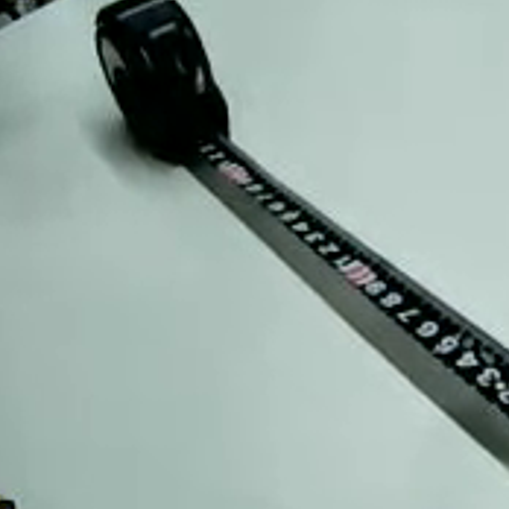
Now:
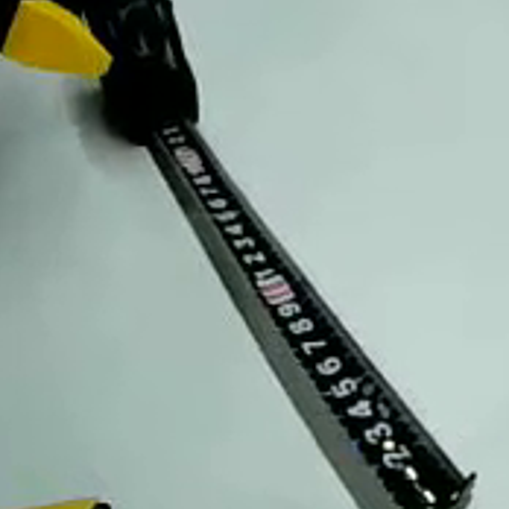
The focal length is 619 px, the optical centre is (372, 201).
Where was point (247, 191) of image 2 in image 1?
[298, 193]
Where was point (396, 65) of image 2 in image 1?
[404, 70]
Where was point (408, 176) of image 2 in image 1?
[443, 164]
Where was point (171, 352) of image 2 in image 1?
[266, 345]
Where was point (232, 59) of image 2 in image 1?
[246, 79]
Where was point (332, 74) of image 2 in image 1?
[346, 83]
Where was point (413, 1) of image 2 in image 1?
[402, 12]
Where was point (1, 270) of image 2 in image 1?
[63, 297]
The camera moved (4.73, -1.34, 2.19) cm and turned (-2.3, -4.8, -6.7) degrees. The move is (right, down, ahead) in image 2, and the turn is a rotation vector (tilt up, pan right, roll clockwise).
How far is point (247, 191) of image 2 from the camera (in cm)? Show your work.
In image 1: (298, 193)
Lens distortion: small
With the camera's turn undone = (298, 193) rotated by (2.3, 4.8, 6.7) degrees = (353, 163)
Disparity in x = 353 - 247 = 106 px
Pixels from centre = 353 - 372 = -19 px
Depth = (focal length * move right - pixels from centre * move ahead) / disparity = (619 * 4.73 - (-19) * 2.19) / 106 = (2927.87 - (-41.61)) / 106 = 2969.48 / 106 = 28.0 cm
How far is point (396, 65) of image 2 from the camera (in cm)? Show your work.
In image 1: (404, 70)
Lens distortion: small
With the camera's turn undone = (404, 70) rotated by (2.3, 4.8, 6.7) degrees = (474, 50)
Disparity in x = 474 - 396 = 78 px
Pixels from centre = 474 - 372 = 102 px
Depth = (focal length * move right - pixels from centre * move ahead) / disparity = (619 * 4.73 - 102 * 2.19) / 78 = (2927.87 - 223.38) / 78 = 2704.49 / 78 = 34.7 cm
